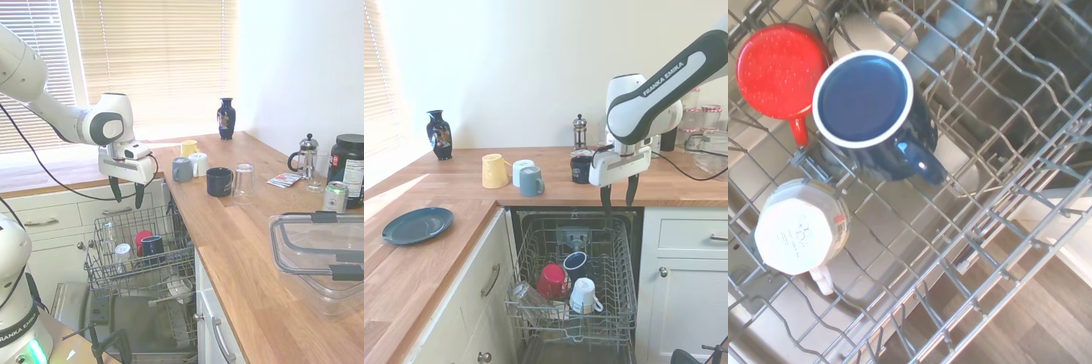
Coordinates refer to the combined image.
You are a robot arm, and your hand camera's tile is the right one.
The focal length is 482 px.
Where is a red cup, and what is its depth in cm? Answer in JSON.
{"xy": [780, 70], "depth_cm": 41.6}
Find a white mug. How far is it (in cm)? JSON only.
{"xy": [801, 226], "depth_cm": 37.6}
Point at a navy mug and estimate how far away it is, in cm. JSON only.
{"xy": [873, 113], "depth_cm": 37.8}
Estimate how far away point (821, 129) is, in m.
0.383
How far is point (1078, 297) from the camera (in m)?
1.159
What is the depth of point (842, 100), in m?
0.388
